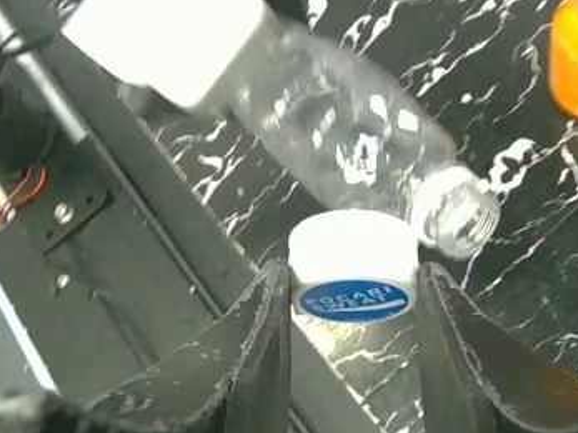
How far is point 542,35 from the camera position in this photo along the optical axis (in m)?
0.458

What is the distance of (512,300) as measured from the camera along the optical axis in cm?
40.6

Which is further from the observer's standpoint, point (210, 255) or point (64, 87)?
point (64, 87)

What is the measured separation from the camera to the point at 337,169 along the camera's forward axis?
0.809 ft

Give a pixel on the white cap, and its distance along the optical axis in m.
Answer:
[352, 265], 0.135 m

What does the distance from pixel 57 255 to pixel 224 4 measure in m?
0.389

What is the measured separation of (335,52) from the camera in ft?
0.902

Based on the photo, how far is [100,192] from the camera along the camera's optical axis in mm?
530

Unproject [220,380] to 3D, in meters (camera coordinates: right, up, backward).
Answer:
(-0.008, -0.020, -0.084)

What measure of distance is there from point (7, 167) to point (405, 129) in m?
0.400

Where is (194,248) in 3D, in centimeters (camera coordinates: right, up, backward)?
(-6.9, -2.4, -50.0)

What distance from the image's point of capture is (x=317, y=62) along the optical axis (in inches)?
10.51

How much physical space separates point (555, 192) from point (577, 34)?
0.109 m

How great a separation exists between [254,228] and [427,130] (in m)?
0.256

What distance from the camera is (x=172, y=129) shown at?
0.543 m

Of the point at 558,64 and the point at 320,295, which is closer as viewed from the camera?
the point at 320,295

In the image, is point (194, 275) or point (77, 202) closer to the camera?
point (194, 275)

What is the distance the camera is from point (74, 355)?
0.496 meters
